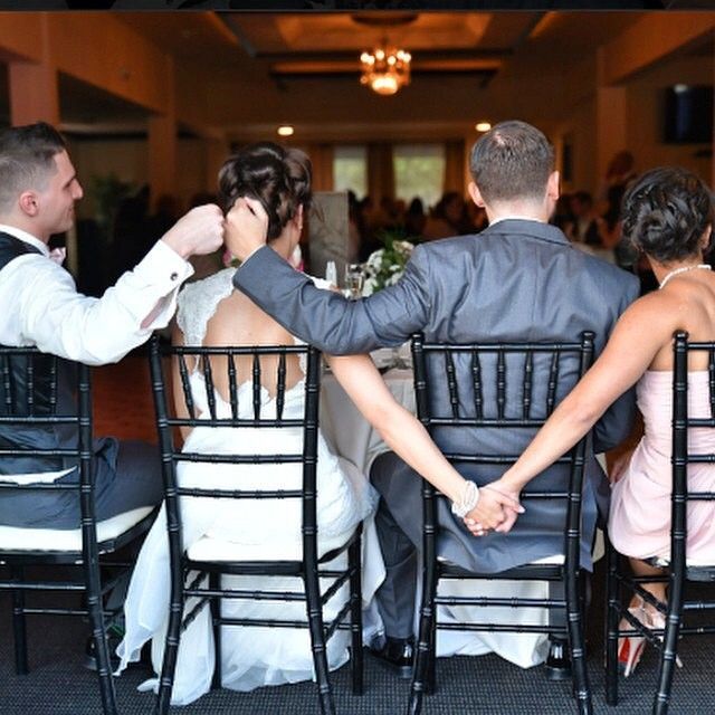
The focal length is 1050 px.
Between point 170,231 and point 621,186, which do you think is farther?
point 621,186

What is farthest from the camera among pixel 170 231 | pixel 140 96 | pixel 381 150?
pixel 381 150

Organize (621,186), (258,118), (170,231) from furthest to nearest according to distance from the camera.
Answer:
(258,118) > (621,186) > (170,231)

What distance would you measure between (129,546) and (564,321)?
232 cm

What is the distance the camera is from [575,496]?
236 centimetres

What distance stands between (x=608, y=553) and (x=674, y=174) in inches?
38.8

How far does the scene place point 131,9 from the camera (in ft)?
14.0

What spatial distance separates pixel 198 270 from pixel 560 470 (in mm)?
2956

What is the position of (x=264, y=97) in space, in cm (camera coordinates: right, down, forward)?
(-134, -373, 1502)

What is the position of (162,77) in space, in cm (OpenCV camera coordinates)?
(-222, -319, 1190)

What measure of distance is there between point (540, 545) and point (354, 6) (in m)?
2.73

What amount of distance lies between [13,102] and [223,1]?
4029 millimetres

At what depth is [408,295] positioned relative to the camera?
7.59ft

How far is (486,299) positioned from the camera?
230 centimetres

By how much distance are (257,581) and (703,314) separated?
1.41m

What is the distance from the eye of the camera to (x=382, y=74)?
10.5 meters

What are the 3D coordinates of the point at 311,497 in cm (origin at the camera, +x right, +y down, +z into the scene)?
(-11, 33, 246)

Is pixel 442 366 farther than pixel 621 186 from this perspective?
No

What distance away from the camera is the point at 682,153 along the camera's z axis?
11.9 metres

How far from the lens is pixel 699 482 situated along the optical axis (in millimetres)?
2467

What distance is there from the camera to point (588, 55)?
11.9m

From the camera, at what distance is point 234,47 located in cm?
1138

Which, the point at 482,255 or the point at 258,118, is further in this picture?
the point at 258,118
